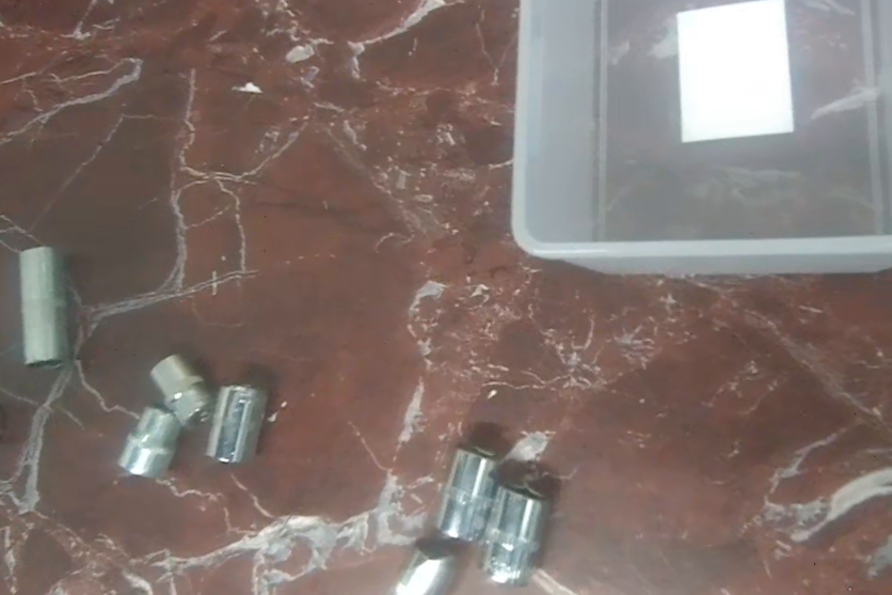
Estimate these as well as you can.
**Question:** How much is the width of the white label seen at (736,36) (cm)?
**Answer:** My estimate is 3.6 cm.

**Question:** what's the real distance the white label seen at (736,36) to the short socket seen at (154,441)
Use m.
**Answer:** Best guess: 0.256 m.

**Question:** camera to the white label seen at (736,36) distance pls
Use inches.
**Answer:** I'd say 9.8 in.

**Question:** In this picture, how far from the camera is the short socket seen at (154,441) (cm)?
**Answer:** Roughly 27.7 cm from the viewpoint.

